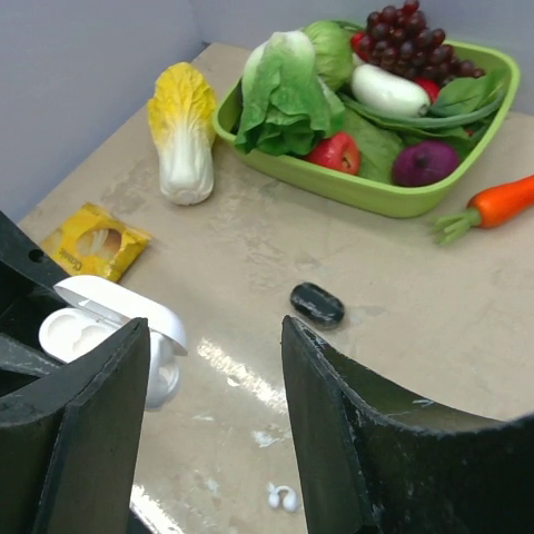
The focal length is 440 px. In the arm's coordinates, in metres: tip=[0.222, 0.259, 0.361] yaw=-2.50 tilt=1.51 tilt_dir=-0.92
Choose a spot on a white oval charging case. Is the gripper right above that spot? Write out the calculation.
White oval charging case: pixel (102, 305)
Spot straight below the gripper: (310, 495)
Gap right in the image: about -0.052 m
Gap up in the image: about 0.023 m
Image right, in the arm's axes = (cos(yaw), sin(yaw)) = (cos(-2.50), sin(-2.50)) = (-0.801, -0.598)
Image up, in the arm's axes = (-sin(yaw), cos(yaw)) = (0.598, -0.801)
Move = gap right * image right + gap up * image up = -0.052 * (-0.801, -0.598) + 0.023 * (0.598, -0.801) = (0.055, 0.013) m
New position = tip + move = (0.222, 0.259) + (0.055, 0.013) = (0.277, 0.272) m
Length of the move = sqrt(0.055^2 + 0.013^2) = 0.057 m
Lined up (within 0.02 m)? 0.057 >= 0.02, so no
